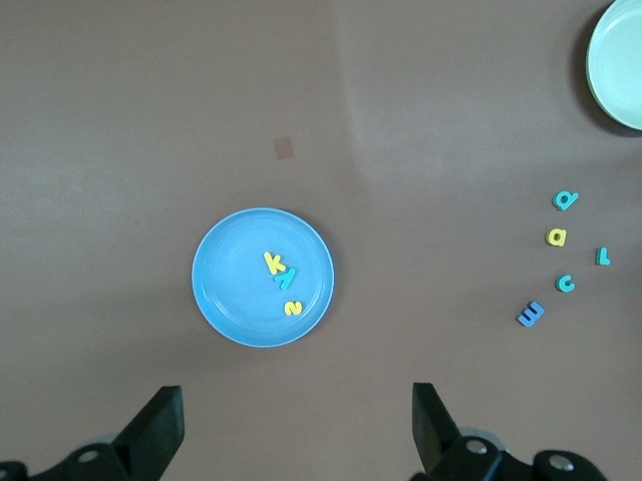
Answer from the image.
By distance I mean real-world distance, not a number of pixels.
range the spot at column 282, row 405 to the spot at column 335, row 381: 0.089 m
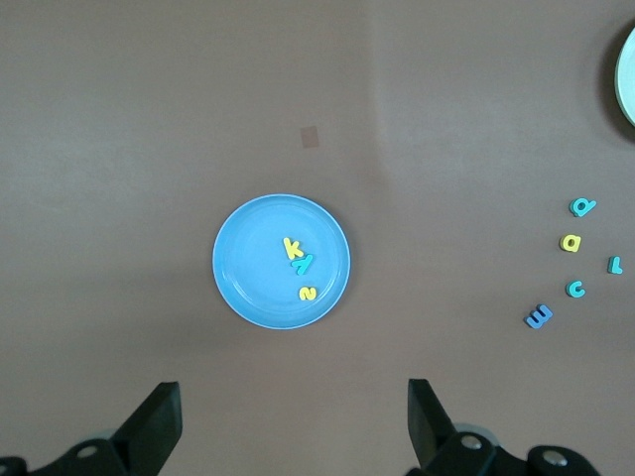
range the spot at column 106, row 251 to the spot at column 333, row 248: 0.341 m
